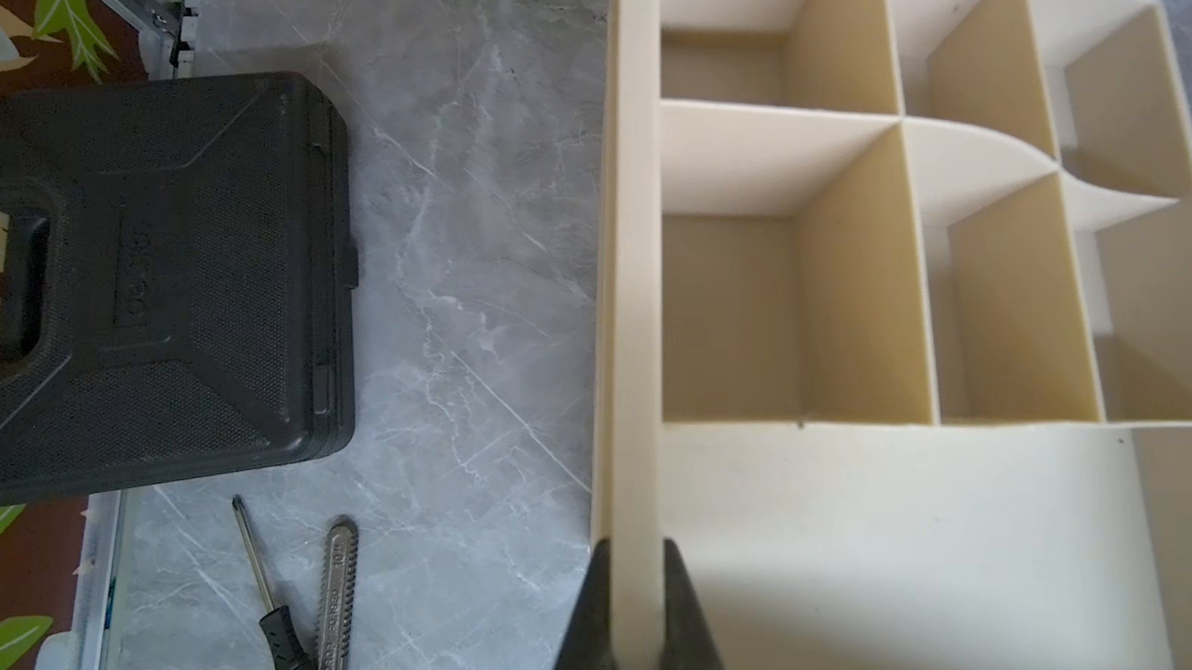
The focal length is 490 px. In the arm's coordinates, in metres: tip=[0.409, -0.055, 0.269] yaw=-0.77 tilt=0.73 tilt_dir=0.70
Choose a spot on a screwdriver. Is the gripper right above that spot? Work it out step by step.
Screwdriver: pixel (267, 595)
Spot straight below the gripper: (599, 468)
Gap right in the picture ≈ -0.207 m
Gap up in the picture ≈ -0.070 m
Picture right, in the arm's axes = (cos(yaw), sin(yaw)) = (cos(-0.77), sin(-0.77)) = (0.718, -0.696)
Picture up, in the arm's axes = (-sin(yaw), cos(yaw)) = (0.696, 0.718)
Move = gap right * picture right + gap up * picture up = -0.207 * (0.718, -0.696) + (-0.070) * (0.696, 0.718) = (-0.197, 0.094) m
New position = tip + move = (0.409, -0.055) + (-0.197, 0.094) = (0.212, 0.039) m
Distance to move = sqrt((-0.197)^2 + 0.094^2) = 0.218 m
Lined up (within 0.02 m)? 0.218 >= 0.02, so no
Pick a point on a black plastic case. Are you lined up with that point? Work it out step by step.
Black plastic case: pixel (154, 284)
Spot straight below the gripper: (599, 468)
Gap right in the picture ≈ -0.260 m
Gap up in the picture ≈ 0.100 m
Picture right, in the arm's axes = (cos(yaw), sin(yaw)) = (cos(-0.77), sin(-0.77)) = (0.718, -0.696)
Picture up, in the arm's axes = (-sin(yaw), cos(yaw)) = (0.696, 0.718)
Move = gap right * picture right + gap up * picture up = -0.260 * (0.718, -0.696) + 0.100 * (0.696, 0.718) = (-0.117, 0.253) m
New position = tip + move = (0.409, -0.055) + (-0.117, 0.253) = (0.292, 0.198) m
Distance to move = sqrt((-0.117)^2 + 0.253^2) = 0.279 m
Lined up (within 0.02 m)? 0.279 >= 0.02, so no
